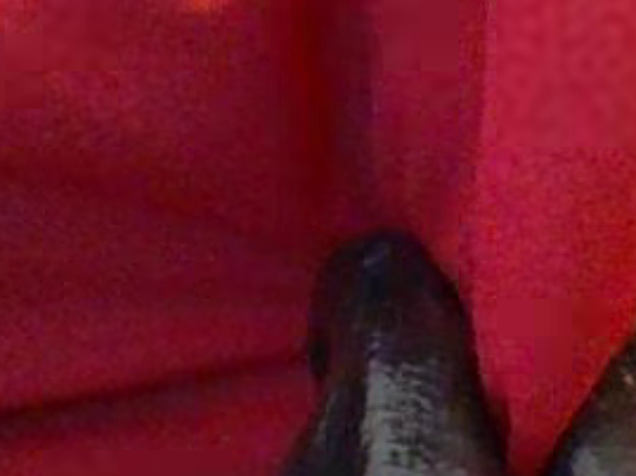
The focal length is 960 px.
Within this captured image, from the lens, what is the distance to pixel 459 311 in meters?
0.069

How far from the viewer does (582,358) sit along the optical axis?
0.060 metres

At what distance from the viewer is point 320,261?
105mm

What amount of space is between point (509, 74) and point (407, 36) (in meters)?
0.026

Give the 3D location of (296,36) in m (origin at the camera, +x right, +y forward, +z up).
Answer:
(-0.002, 0.093, 0.020)

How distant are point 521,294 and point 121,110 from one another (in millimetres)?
47

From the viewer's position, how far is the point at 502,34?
0.064 metres

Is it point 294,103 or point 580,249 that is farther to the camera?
point 294,103

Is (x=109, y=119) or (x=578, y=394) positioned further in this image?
(x=109, y=119)

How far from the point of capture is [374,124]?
0.095 m

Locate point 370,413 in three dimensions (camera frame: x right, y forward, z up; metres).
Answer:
(0.003, 0.059, -0.011)

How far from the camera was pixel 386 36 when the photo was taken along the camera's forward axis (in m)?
0.090

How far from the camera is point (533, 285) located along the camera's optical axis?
6.1 cm

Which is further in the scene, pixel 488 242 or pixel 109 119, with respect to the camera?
pixel 109 119

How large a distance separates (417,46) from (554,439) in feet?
0.131

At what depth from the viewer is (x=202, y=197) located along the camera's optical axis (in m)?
0.099

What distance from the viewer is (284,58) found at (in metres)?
0.093

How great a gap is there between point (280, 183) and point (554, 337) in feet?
0.148

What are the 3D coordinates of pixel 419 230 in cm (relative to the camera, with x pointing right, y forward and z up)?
(1.0, 8.9, 0.1)

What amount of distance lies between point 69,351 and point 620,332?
0.062 metres
